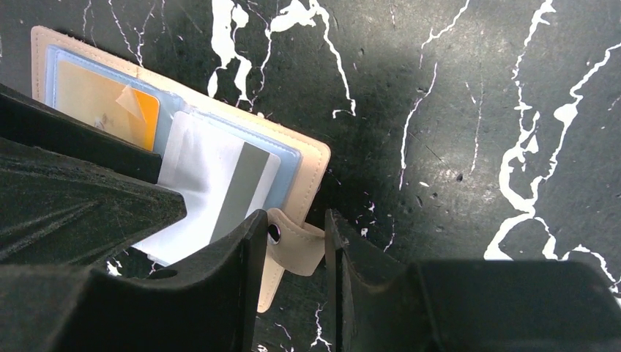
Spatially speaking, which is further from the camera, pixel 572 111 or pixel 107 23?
pixel 107 23

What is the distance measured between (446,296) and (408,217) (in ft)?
0.39

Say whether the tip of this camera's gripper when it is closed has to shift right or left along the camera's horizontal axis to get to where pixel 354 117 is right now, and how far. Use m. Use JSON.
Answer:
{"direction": "right", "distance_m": 0.027}

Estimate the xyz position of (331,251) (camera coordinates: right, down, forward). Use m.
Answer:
(0.008, 0.028, 0.121)

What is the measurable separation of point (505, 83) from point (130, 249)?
0.22 metres

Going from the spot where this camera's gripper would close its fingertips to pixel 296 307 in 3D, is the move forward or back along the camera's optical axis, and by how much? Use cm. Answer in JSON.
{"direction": "forward", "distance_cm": 3.0}

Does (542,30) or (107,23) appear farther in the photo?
(107,23)

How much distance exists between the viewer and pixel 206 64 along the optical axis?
146mm

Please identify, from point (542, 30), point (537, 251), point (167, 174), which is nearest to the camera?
point (542, 30)

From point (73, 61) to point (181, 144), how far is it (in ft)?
0.23

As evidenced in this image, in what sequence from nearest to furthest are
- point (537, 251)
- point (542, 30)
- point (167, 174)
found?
1. point (542, 30)
2. point (537, 251)
3. point (167, 174)

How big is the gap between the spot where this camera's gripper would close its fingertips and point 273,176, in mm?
22

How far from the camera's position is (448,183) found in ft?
0.45

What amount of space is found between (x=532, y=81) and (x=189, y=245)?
17.6 centimetres

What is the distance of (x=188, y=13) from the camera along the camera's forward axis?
14.0cm

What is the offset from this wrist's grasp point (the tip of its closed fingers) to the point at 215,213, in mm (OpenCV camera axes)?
(-41, 0, 14)

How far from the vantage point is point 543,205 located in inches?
5.15

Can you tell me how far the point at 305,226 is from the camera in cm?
15.8

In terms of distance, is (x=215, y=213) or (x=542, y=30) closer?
(x=542, y=30)

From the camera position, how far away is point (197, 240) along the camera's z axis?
0.17 m

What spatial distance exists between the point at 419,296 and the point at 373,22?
0.12 meters

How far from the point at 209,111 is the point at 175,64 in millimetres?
27

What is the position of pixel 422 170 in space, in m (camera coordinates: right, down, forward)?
(0.049, -0.004, 0.138)

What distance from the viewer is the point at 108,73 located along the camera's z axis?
0.16 metres

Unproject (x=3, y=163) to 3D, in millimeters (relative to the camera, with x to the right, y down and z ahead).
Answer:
(-85, -4, 87)

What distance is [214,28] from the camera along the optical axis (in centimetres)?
14.0

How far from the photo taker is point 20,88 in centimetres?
17.6
